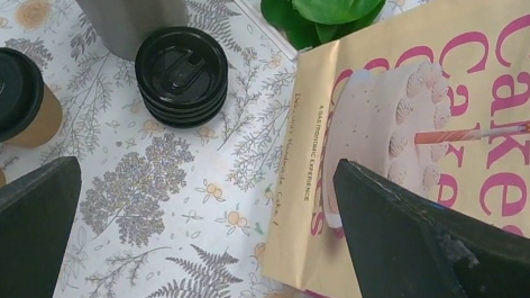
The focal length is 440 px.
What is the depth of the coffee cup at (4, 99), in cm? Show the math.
True size ≈ 8.6 cm
Endpoints: (0, 142), (9, 48)
Size in the image = sqrt((9 - 0)^2 + (142 - 48)^2) = 94 px
Distance = focal length * true size / size in the image = 440 * 8.6 / 94 = 40.3 cm
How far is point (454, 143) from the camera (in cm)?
25.7
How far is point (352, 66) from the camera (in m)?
0.350
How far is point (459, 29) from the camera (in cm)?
27.8
